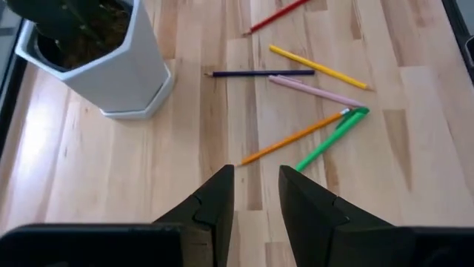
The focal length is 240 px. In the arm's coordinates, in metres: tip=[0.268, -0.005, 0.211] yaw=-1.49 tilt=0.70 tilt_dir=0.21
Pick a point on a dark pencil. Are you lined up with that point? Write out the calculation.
Dark pencil: pixel (246, 73)
Going straight down, the gripper lands at: (264, 206)
Offset right in the picture ≈ -0.022 m
Offset up in the picture ≈ 0.204 m
Picture right, in the arm's axes = (cos(yaw), sin(yaw)) = (cos(-1.49), sin(-1.49)) = (0.081, -0.997)
Picture up, in the arm's axes = (-sin(yaw), cos(yaw)) = (0.997, 0.081)
Move = offset right * picture right + offset up * picture up = -0.022 * (0.081, -0.997) + 0.204 * (0.997, 0.081) = (0.202, 0.038) m
Target = tip + move = (0.268, -0.005) + (0.202, 0.038) = (0.470, 0.033) m
Length of the move = sqrt(0.202^2 + 0.038^2) = 0.206 m
Lined up (within 0.02 m)? 0.206 >= 0.02, so no
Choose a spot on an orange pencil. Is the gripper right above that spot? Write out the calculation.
Orange pencil: pixel (329, 119)
Going straight down, the gripper lands at: (264, 206)
Offset right in the picture ≈ 0.100 m
Offset up in the picture ≈ 0.120 m
Picture right, in the arm's axes = (cos(yaw), sin(yaw)) = (cos(-1.49), sin(-1.49)) = (0.081, -0.997)
Picture up, in the arm's axes = (-sin(yaw), cos(yaw)) = (0.997, 0.081)
Move = offset right * picture right + offset up * picture up = 0.100 * (0.081, -0.997) + 0.120 * (0.997, 0.081) = (0.128, -0.090) m
Target = tip + move = (0.268, -0.005) + (0.128, -0.090) = (0.396, -0.095) m
Length of the move = sqrt(0.128^2 + (-0.090)^2) = 0.156 m
Lined up (within 0.02 m)? 0.156 >= 0.02, so no
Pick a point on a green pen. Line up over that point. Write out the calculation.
Green pen: pixel (358, 114)
Going straight down, the gripper lands at: (264, 206)
Offset right in the picture ≈ 0.138 m
Offset up in the picture ≈ 0.124 m
Picture right, in the arm's axes = (cos(yaw), sin(yaw)) = (cos(-1.49), sin(-1.49)) = (0.081, -0.997)
Picture up, in the arm's axes = (-sin(yaw), cos(yaw)) = (0.997, 0.081)
Move = offset right * picture right + offset up * picture up = 0.138 * (0.081, -0.997) + 0.124 * (0.997, 0.081) = (0.135, -0.128) m
Target = tip + move = (0.268, -0.005) + (0.135, -0.128) = (0.403, -0.133) m
Length of the move = sqrt(0.135^2 + (-0.128)^2) = 0.186 m
Lined up to begin with (within 0.02 m)? 0.186 >= 0.02, so no
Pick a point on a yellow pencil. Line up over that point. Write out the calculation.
Yellow pencil: pixel (318, 67)
Going straight down, the gripper lands at: (264, 206)
Offset right in the picture ≈ 0.093 m
Offset up in the picture ≈ 0.209 m
Picture right, in the arm's axes = (cos(yaw), sin(yaw)) = (cos(-1.49), sin(-1.49)) = (0.081, -0.997)
Picture up, in the arm's axes = (-sin(yaw), cos(yaw)) = (0.997, 0.081)
Move = offset right * picture right + offset up * picture up = 0.093 * (0.081, -0.997) + 0.209 * (0.997, 0.081) = (0.216, -0.076) m
Target = tip + move = (0.268, -0.005) + (0.216, -0.076) = (0.484, -0.081) m
Length of the move = sqrt(0.216^2 + (-0.076)^2) = 0.229 m
Lined up to begin with (within 0.02 m)? 0.229 >= 0.02, so no
